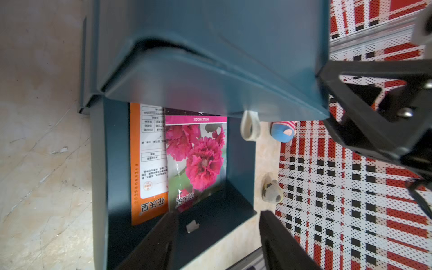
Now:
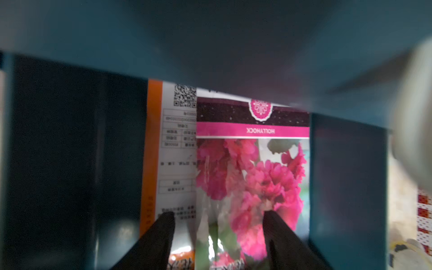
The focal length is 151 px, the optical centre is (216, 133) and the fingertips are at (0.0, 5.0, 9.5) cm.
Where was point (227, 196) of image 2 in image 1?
[184, 158]
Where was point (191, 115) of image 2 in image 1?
[160, 111]
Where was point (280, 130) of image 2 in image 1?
[211, 118]
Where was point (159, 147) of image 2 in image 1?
[140, 132]
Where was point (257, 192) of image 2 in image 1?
[200, 155]
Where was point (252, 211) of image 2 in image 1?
[197, 165]
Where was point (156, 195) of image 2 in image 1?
[140, 162]
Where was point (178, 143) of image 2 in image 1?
[152, 129]
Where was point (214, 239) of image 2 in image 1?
[177, 184]
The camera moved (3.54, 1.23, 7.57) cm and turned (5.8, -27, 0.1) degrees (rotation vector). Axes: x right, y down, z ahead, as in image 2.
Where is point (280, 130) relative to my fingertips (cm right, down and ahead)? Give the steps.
Match in image 1: (211, 118)
Lens distortion: small
With the camera's turn undone = (211, 118) rotated by (-5.8, 27, -0.1) degrees = (287, 133)
Disparity in x = 287 - 280 = 7 px, too small to triangulate
Estimated depth ≈ 13.6 cm
Right of the camera = (x - centre x) × depth / focal length = (280 - 216) × 13.6 / 151 = 5.8 cm
Down from the camera = (y - centre y) × depth / focal length = (130 - 133) × 13.6 / 151 = -0.3 cm
From the fingertips = (right, down, depth) - fingertips = (5.8, -0.3, 13.6) - (0.0, 5.0, 9.5) = (5.8, -5.3, 4.1) cm
Would closing now pinch that exact spot? no
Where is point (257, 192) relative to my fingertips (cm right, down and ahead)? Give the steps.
Match in image 1: (200, 155)
Lens distortion: small, but non-square pixels can throw off triangulation
Estimated depth ≈ 12.3 cm
Right of the camera ≈ 3.4 cm
Down from the camera ≈ 4.5 cm
From the fingertips = (right, down, depth) - fingertips = (3.4, 4.5, 12.3) - (0.0, 5.0, 9.5) = (3.4, -0.5, 2.8) cm
Would closing now pinch that exact spot? no
